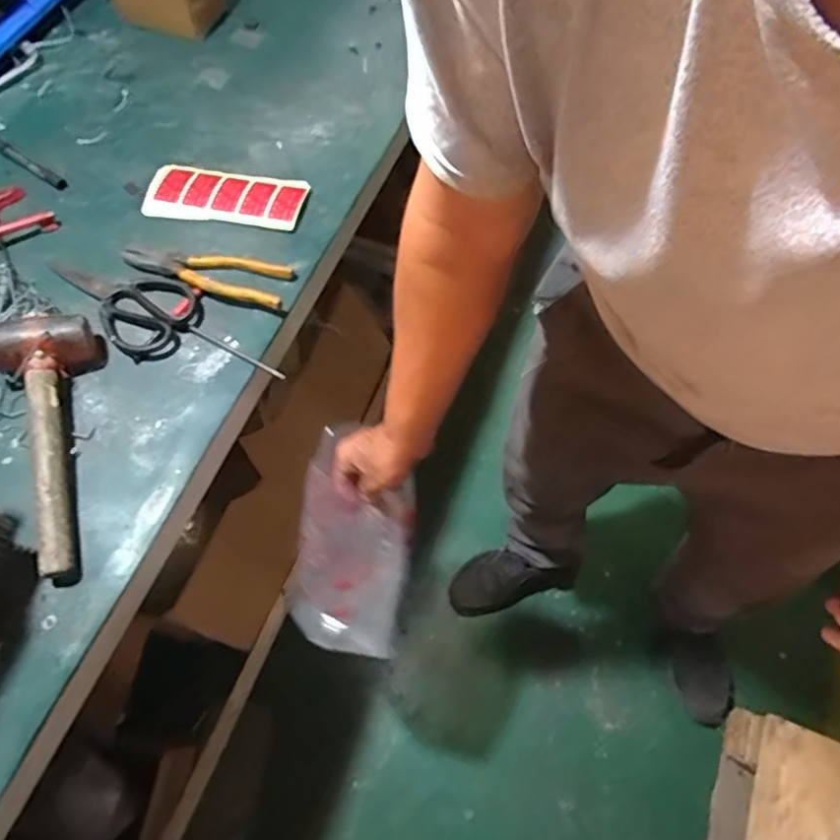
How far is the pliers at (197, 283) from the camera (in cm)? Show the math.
Edges: (122, 252), (293, 279)
True size parallel to the image plane ≈ 20.1 cm
Size in pixels = sqrt((293 - 122)^2 + (279 - 252)^2) = 173 px
Focal length ≈ 600 px
Distance from the camera = focal length * true size / size in pixels = 600 * 20.1 / 173 = 69.7 cm
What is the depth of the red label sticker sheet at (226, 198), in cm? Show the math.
Edges: (147, 187), (305, 205)
True size parallel to the image plane ≈ 20.1 cm
Size in pixels = sqrt((305 - 147)^2 + (205 - 187)^2) = 159 px
Distance from the camera = focal length * true size / size in pixels = 600 * 20.1 / 159 = 75.8 cm
